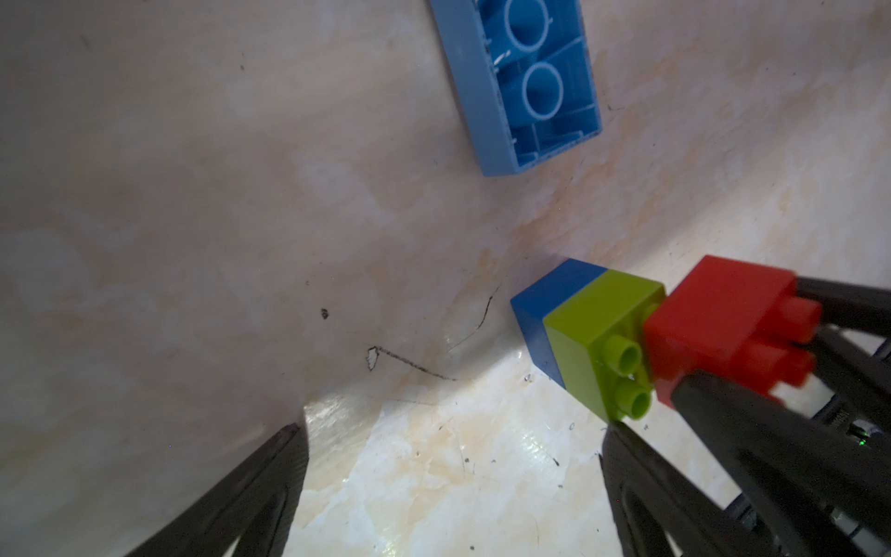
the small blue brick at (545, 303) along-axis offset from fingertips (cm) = 3.0
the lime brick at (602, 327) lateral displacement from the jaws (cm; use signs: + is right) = 4.4
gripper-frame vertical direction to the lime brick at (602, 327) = up
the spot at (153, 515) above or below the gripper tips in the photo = below
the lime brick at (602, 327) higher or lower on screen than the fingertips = higher
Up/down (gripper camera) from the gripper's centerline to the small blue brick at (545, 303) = up
